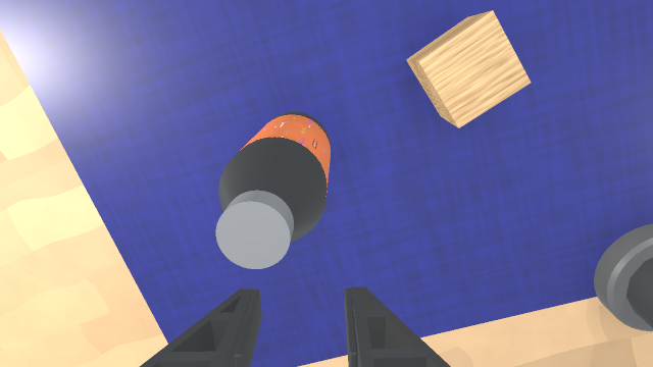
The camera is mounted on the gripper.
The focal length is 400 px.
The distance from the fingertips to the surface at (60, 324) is 34 cm.
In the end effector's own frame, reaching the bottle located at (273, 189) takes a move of 1 cm to the left, 3 cm up and 5 cm forward.
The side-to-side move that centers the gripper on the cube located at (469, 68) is 9 cm to the right.
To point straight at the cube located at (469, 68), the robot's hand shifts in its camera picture up.
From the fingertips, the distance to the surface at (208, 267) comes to 22 cm.
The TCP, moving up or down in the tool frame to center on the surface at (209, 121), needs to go 3 cm up.
